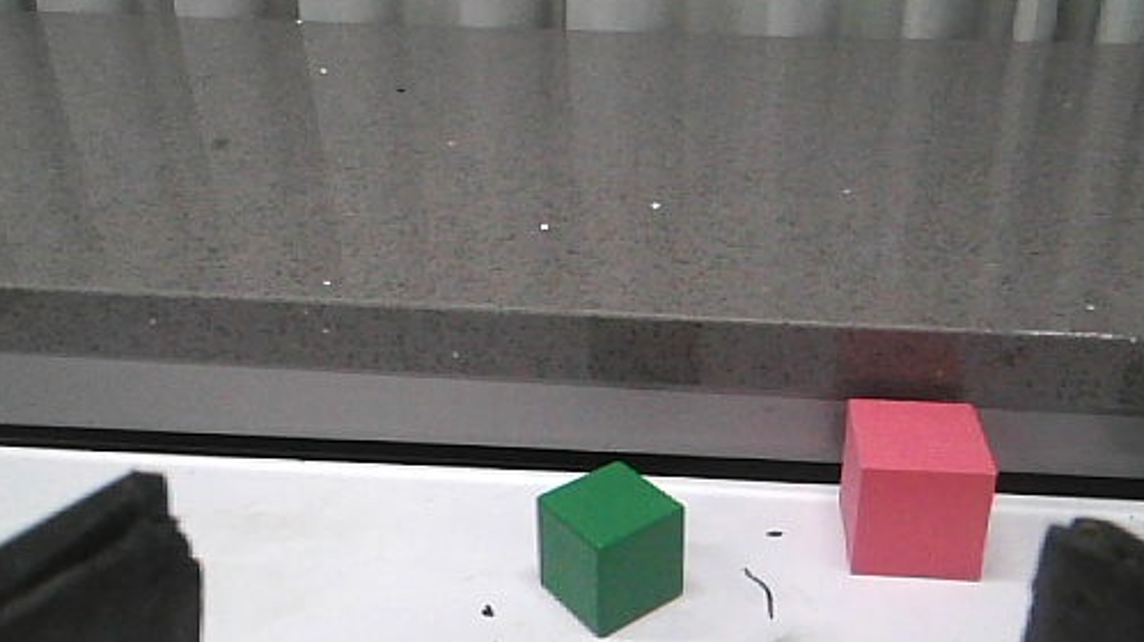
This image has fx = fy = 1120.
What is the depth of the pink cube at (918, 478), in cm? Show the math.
Actual size ≈ 8.0 cm
Opposite edges: (913, 574), (922, 402)
Size in pixels = sqrt((922 - 913)^2 + (574 - 402)^2) = 172 px
Depth = focal length * actual size / size in pixels = 1120 * 8.0 / 172 = 52.1 cm
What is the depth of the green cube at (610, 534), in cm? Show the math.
Actual size ≈ 7.3 cm
Opposite edges: (610, 464), (610, 631)
Size in pixels = 631 - 464 = 167 px
Depth = focal length * actual size / size in pixels = 1120 * 7.3 / 167 = 49.0 cm
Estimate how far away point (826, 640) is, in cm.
48.7
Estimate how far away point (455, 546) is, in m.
0.543
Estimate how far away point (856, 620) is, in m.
0.499
